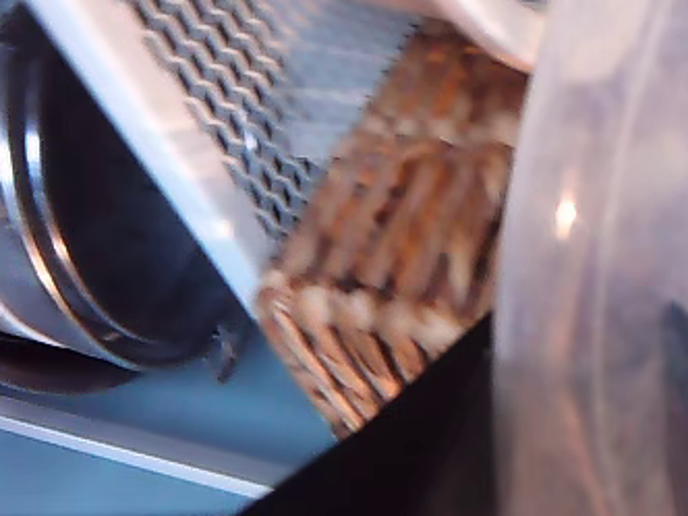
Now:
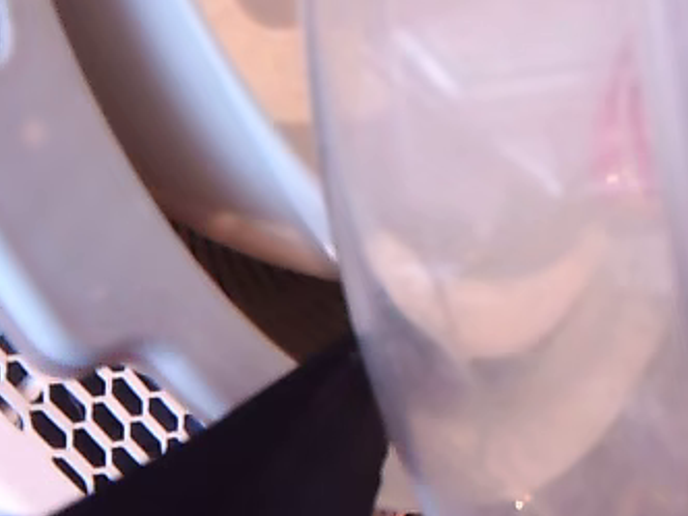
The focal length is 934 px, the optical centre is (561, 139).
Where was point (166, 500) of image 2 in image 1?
on the gripper
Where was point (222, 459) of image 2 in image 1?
on the gripper
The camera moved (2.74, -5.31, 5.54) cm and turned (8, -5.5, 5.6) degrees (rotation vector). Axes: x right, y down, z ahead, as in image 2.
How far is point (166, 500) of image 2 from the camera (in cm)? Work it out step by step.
In image 1: it moves with the camera, so can't triangulate
Depth ≈ 8.3 cm
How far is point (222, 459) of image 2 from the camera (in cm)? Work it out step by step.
In image 1: it moves with the camera, so can't triangulate
Depth ≈ 9.1 cm
